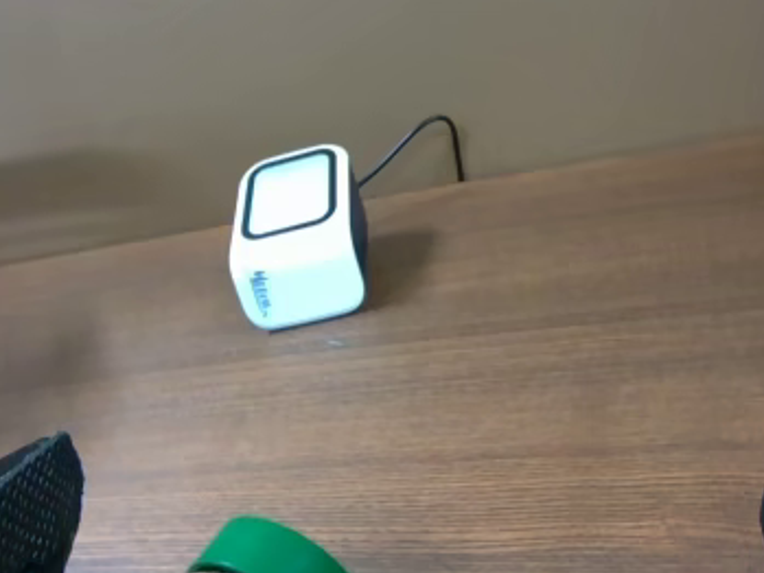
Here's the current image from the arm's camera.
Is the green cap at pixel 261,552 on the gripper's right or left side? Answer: left
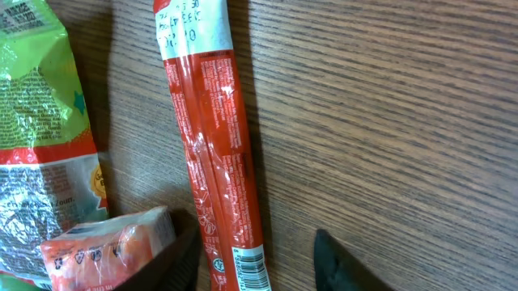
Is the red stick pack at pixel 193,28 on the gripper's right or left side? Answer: left
